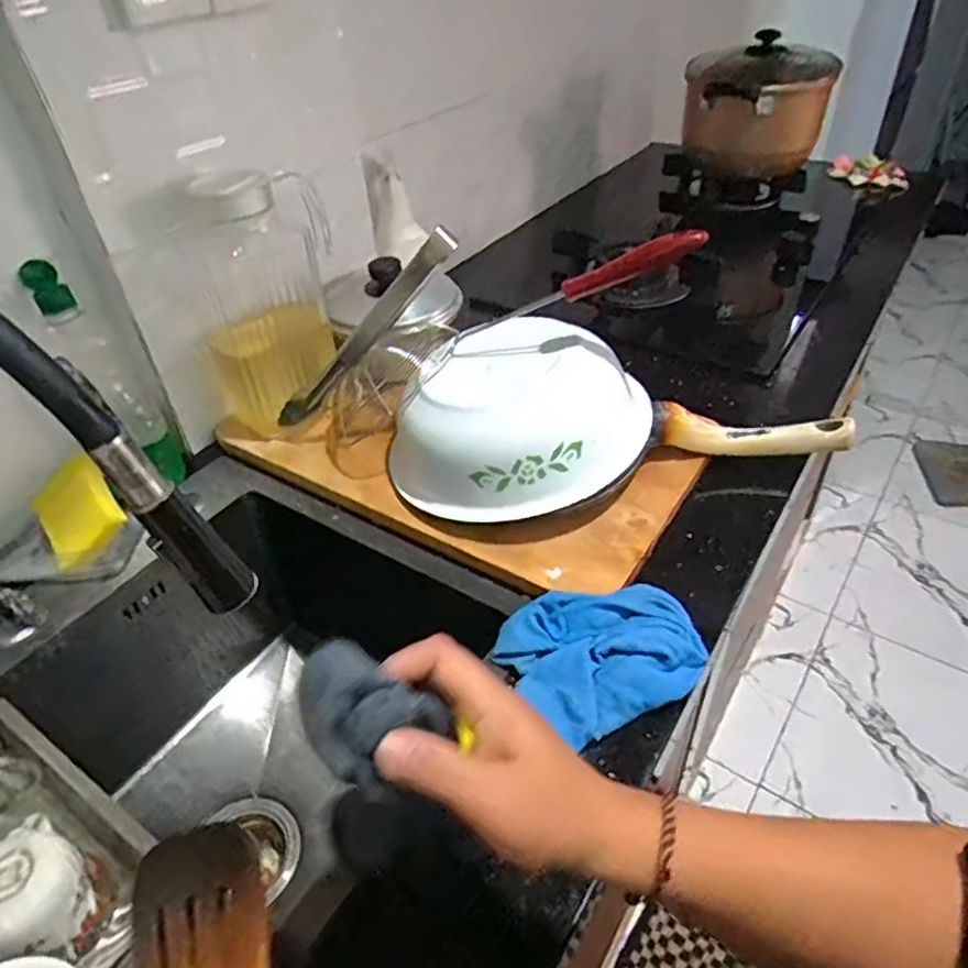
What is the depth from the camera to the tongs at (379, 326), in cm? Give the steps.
Edge pixels: (451, 235), (285, 427)
Actual size across the view ≈ 25.6 cm
Size in the image = √((451 - 285)² + (427 - 235)²) = 254 px
Focal length ≈ 690 px
Distance from the camera = focal length · actual size / size in the image = 690 · 25.6 / 254 = 69.5 cm
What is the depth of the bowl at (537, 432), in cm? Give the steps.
Edge pixels: (396, 423), (654, 423)
Actual size across the view ≈ 25.1 cm
Size in the image = 654 - 396 = 258 px
Distance from the camera = focal length · actual size / size in the image = 690 · 25.1 / 258 = 67.1 cm
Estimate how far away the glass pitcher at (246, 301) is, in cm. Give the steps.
Edge pixels: (215, 171), (272, 435)
Actual size across the view ≈ 28.3 cm
Size in the image = √((272 - 215)² + (435 - 171)²) = 270 px
Distance from the camera = focal length · actual size / size in the image = 690 · 28.3 / 270 = 72.3 cm
